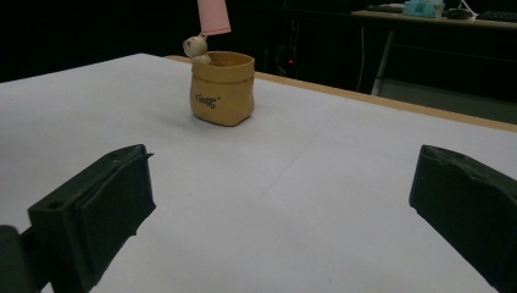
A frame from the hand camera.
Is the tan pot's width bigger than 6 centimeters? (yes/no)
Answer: yes
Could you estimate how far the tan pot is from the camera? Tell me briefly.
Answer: It's about 31.0 centimeters away.
